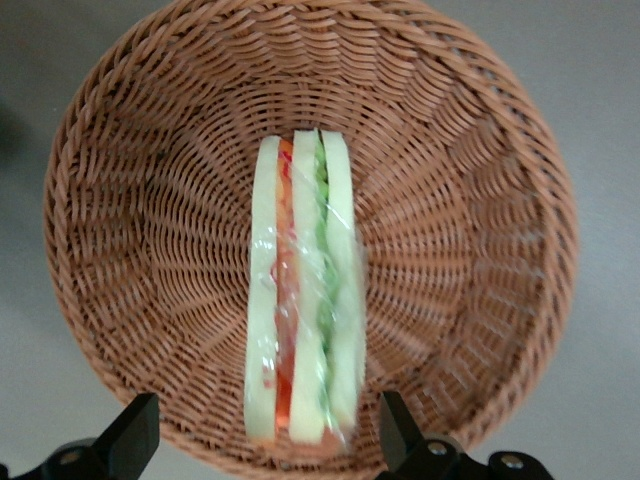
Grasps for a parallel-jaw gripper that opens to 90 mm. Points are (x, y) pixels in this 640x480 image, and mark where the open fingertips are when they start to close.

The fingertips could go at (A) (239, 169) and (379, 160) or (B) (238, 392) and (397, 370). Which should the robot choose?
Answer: B

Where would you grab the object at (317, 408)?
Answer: [[217, 346], [406, 362]]

